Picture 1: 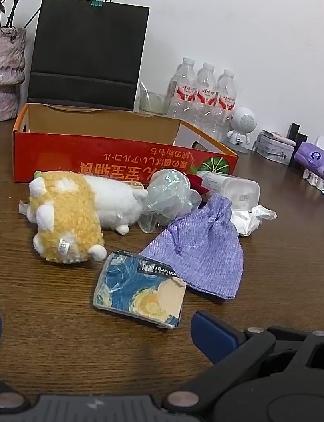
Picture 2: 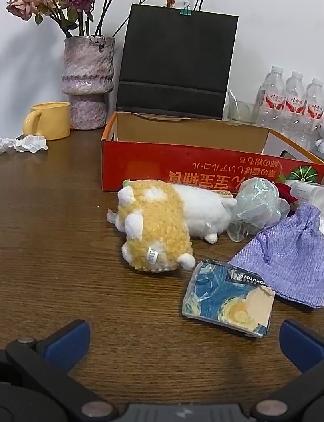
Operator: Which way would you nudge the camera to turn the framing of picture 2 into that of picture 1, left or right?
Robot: Right
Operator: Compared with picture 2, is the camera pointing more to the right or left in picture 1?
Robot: Right
